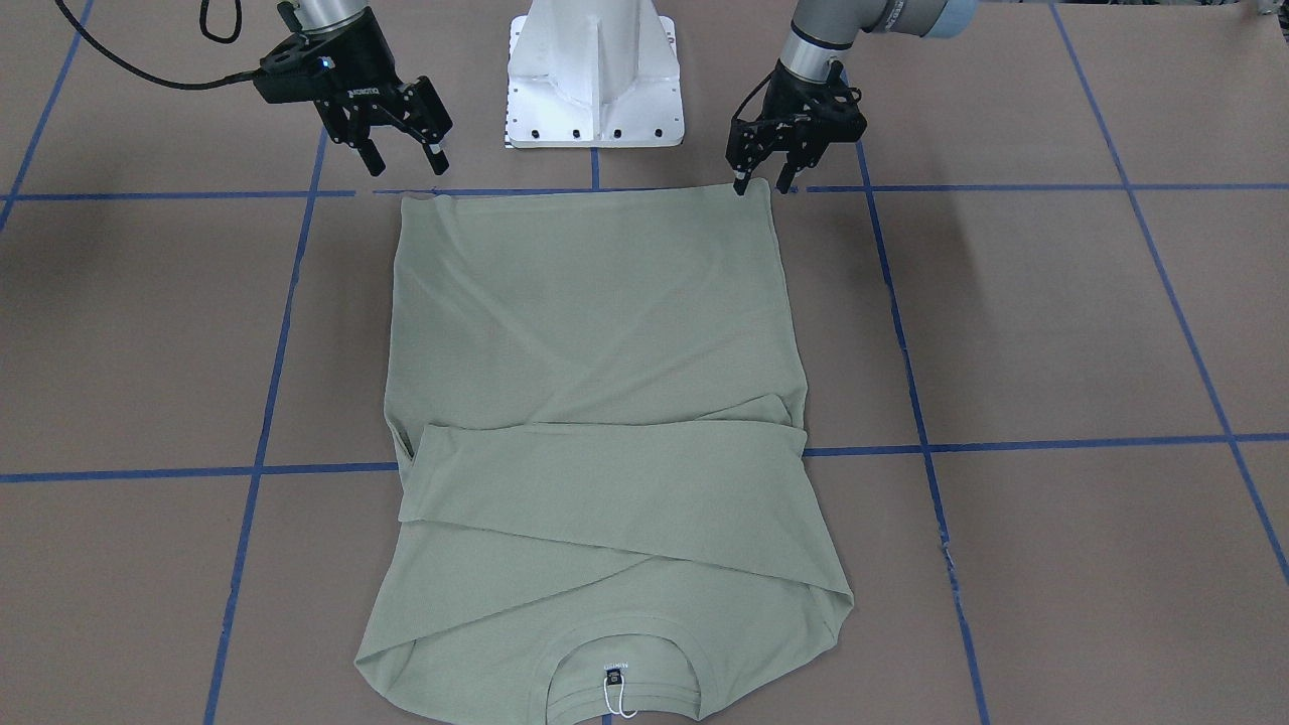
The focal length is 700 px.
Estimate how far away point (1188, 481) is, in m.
0.852
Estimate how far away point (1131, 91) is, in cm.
113.0
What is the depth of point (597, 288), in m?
0.926
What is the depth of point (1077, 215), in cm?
101.8
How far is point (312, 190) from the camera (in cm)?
97.5
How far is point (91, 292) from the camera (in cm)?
89.0
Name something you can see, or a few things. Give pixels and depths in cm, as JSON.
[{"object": "olive green long-sleeve shirt", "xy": [609, 510], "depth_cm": 80.1}]
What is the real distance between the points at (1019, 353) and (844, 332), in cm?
23.4
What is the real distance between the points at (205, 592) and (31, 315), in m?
0.448
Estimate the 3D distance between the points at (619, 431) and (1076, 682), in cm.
56.9
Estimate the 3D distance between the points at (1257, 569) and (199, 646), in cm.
118.5
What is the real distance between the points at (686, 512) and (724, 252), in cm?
36.6
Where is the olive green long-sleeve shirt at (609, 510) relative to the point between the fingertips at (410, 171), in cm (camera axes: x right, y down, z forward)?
23.0, 39.0, -0.1
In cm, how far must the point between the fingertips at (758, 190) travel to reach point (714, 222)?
7.4
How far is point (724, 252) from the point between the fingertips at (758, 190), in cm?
9.8
